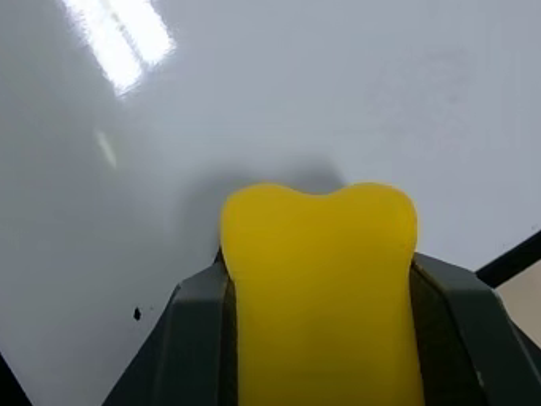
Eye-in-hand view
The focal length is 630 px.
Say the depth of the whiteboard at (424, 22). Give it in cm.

Approx. 11.8 centimetres

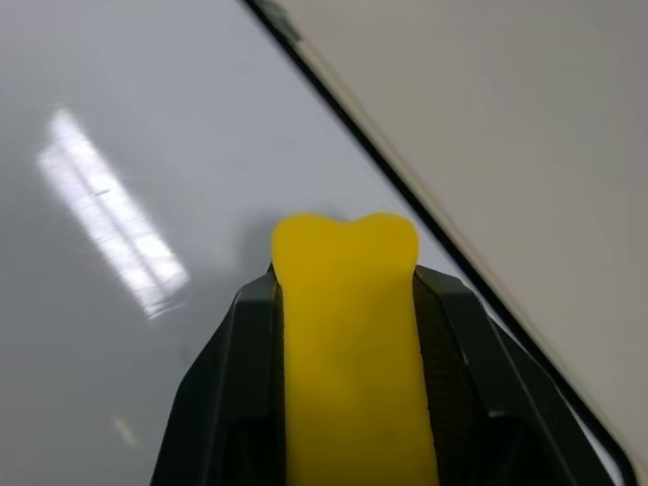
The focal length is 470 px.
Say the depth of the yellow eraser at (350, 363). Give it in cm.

Approx. 8.2 centimetres

